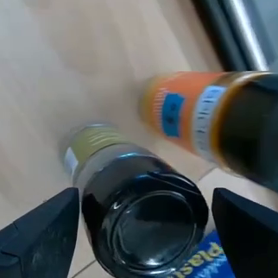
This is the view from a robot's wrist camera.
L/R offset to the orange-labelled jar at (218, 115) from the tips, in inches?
right 1.2 inches
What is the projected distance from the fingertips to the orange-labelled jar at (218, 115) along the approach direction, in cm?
2.1 centimetres
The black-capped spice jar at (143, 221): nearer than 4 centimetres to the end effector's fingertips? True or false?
true
